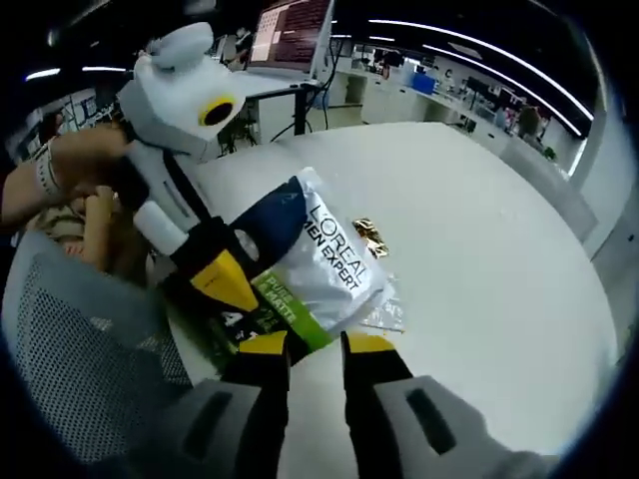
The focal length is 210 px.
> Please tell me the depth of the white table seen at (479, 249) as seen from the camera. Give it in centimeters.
Maybe 25.3 cm.
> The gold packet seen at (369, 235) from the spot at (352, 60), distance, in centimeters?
Approximately 372.1 cm.
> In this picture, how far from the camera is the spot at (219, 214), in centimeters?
Approximately 26.2 cm.
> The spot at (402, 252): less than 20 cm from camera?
no
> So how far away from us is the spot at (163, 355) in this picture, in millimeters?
139 mm, roughly.
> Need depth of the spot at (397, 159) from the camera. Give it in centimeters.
Depth: 40.7 cm.
